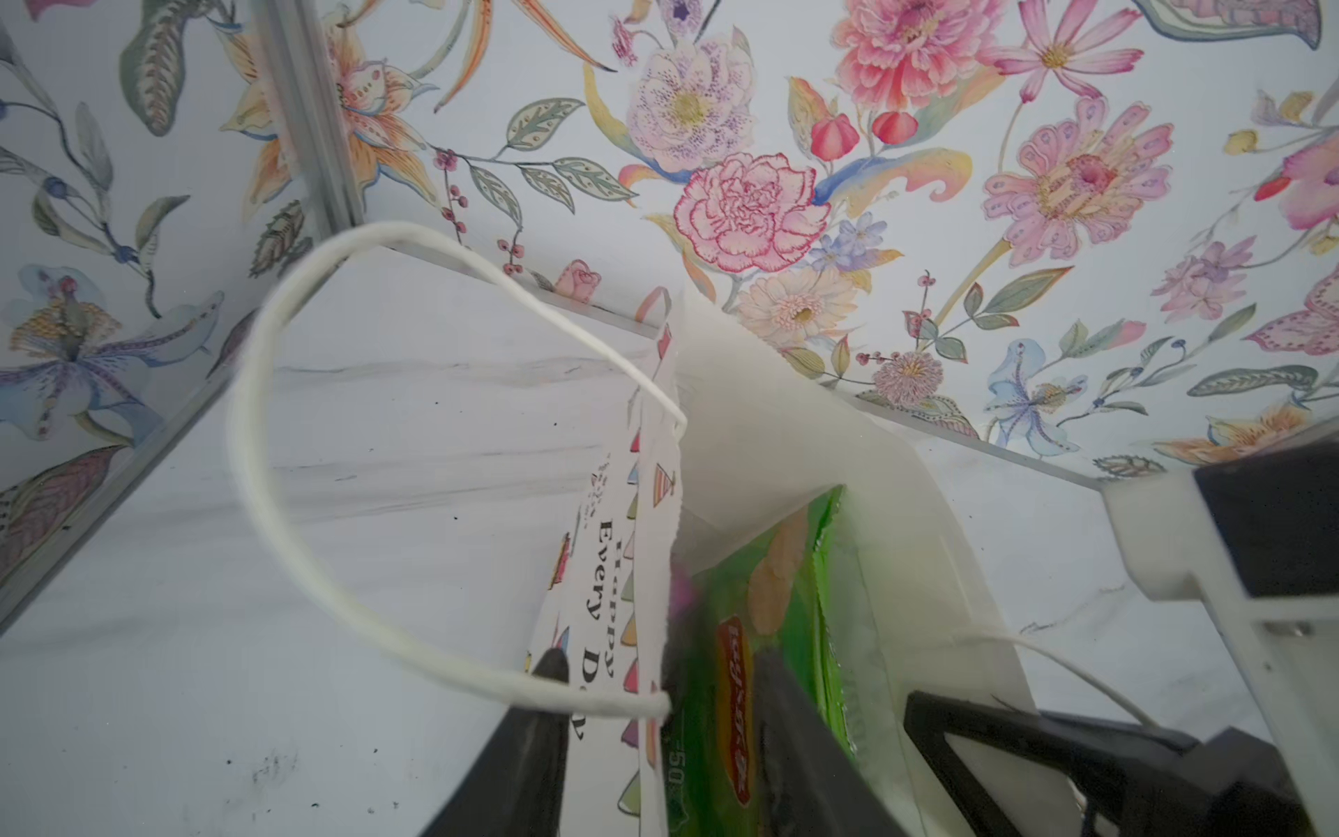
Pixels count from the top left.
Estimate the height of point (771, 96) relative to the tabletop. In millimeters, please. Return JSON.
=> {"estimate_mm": 258}
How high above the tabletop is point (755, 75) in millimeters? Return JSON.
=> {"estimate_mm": 268}
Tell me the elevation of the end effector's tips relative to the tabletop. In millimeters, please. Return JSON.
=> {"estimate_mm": 302}
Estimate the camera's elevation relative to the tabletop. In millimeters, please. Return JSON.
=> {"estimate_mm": 404}
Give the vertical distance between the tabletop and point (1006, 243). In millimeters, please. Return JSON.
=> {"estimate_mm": 219}
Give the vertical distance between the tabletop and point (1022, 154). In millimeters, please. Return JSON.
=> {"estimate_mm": 291}
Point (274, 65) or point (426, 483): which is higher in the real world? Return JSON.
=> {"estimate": "point (274, 65)"}
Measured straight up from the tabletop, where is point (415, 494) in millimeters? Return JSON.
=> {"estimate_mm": 0}
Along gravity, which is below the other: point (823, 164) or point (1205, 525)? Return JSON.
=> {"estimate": "point (823, 164)"}
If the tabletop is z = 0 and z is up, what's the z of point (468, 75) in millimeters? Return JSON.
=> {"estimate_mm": 184}
